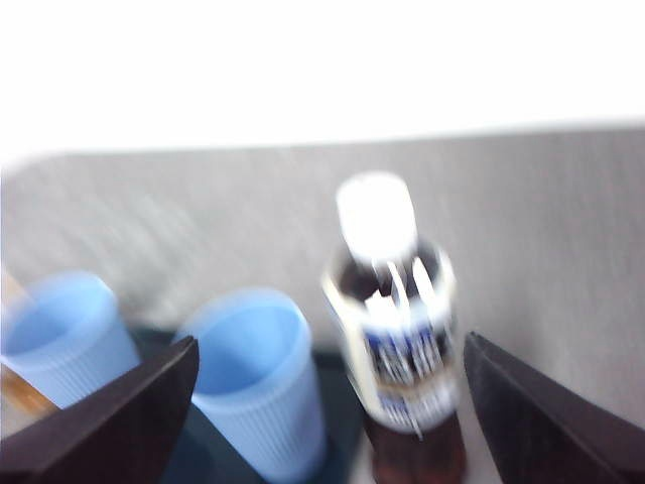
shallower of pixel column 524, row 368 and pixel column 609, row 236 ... pixel column 524, row 368
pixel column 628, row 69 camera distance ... 56.5 centimetres
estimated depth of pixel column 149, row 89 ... 76.4 centimetres
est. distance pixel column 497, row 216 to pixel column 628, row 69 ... 27.5 centimetres
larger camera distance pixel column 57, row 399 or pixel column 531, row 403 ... pixel column 57, row 399
